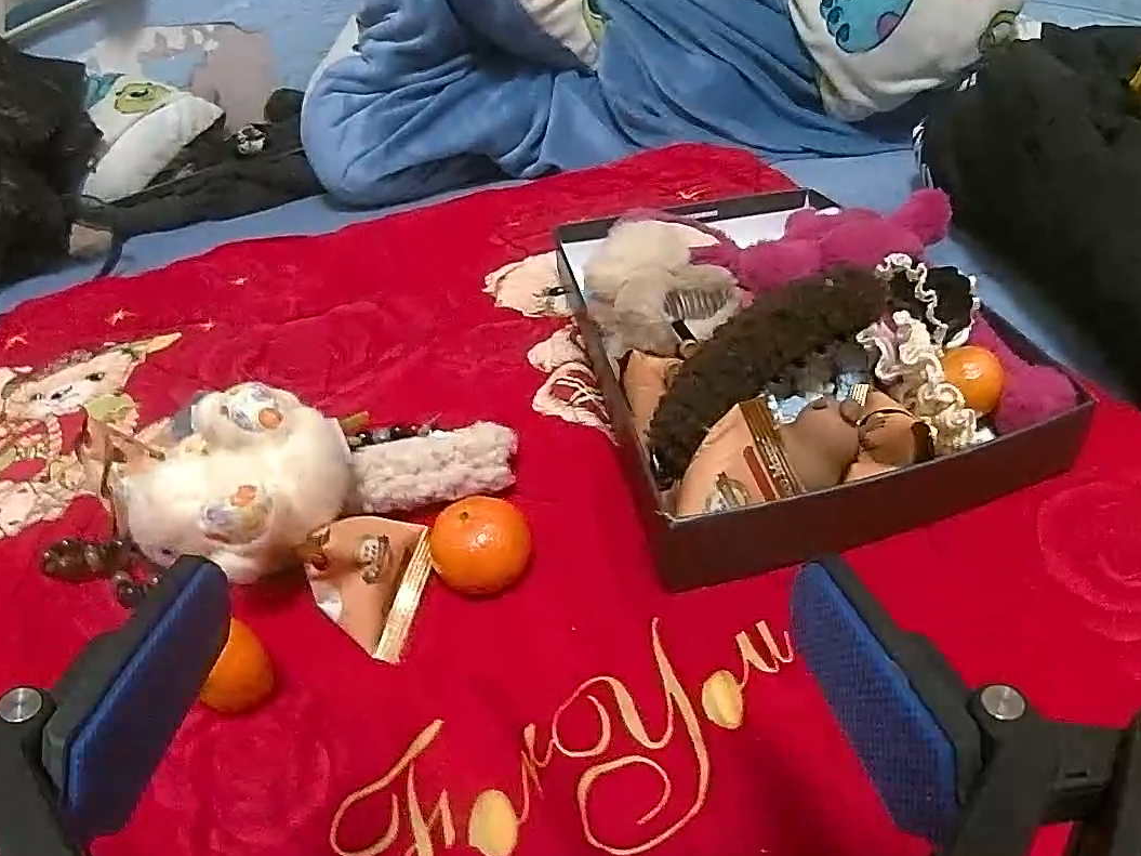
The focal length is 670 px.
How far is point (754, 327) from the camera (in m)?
0.25
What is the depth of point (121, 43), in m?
1.11
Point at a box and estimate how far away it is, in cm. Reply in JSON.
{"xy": [737, 542], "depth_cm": 21.7}
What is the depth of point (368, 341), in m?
0.46
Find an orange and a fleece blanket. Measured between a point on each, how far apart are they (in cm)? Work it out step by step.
Orange: at (478, 542), depth ≈ 23.6 cm
Fleece blanket: at (363, 855), depth ≈ 15.3 cm
Offset across the image ≈ 8.4 cm
Depth offset = 23.6 − 15.3 = 8.3 cm
Total distance = √(offset across the image² + depth offset²) = √(8.4² + 8.3²) = 11.8 cm
